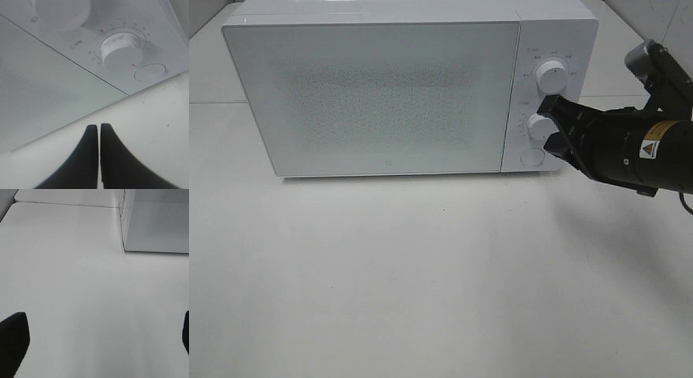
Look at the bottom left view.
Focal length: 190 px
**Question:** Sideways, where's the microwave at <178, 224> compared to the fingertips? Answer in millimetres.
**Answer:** Right 177 millimetres.

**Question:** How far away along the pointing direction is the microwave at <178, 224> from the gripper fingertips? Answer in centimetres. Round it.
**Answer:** ~38 centimetres.

